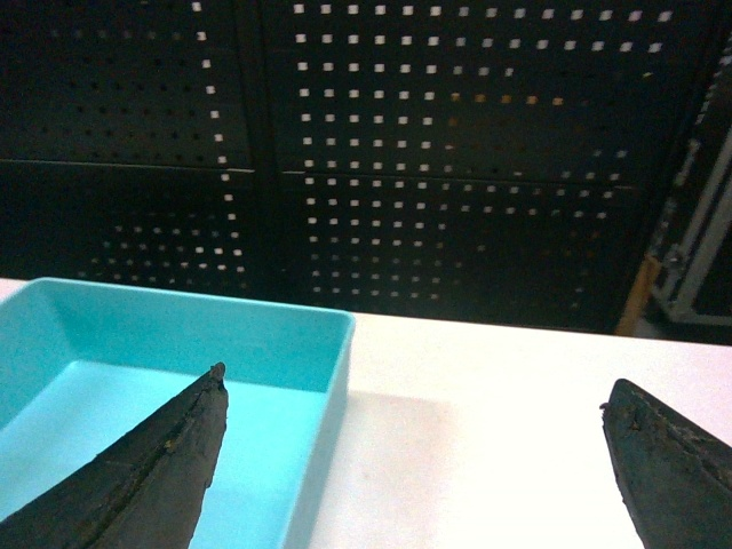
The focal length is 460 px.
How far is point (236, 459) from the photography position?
15.28 inches

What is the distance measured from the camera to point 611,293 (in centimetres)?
80.4

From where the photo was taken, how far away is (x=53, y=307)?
0.44 meters

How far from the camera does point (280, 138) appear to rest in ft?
2.37

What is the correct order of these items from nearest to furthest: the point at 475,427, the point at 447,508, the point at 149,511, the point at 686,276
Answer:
the point at 149,511 → the point at 447,508 → the point at 475,427 → the point at 686,276

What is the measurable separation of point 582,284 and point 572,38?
397 mm

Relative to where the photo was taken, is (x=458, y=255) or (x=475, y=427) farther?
(x=458, y=255)

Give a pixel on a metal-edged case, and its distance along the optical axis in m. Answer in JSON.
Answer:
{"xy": [698, 253], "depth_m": 1.190}

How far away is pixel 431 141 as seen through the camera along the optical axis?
699 mm

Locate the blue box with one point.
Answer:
[173,332]

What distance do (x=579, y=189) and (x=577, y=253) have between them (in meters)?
0.12

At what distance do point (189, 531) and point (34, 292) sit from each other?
444 millimetres

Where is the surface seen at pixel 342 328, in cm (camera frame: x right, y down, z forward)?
(-2.7, 3.9, 40.2)

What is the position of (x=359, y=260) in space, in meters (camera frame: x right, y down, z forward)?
(-0.024, -0.043, 0.826)

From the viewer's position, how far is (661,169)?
27.04 inches

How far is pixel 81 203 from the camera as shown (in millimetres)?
827

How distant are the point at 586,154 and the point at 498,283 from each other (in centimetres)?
25.4

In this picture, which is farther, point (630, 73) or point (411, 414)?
point (630, 73)

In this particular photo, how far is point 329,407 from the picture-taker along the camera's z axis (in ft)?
1.09
